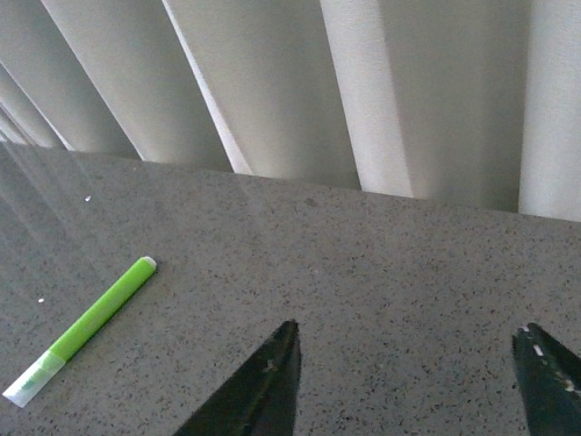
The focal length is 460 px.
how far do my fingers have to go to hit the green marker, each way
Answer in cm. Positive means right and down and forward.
-22.2, 17.0, 16.0
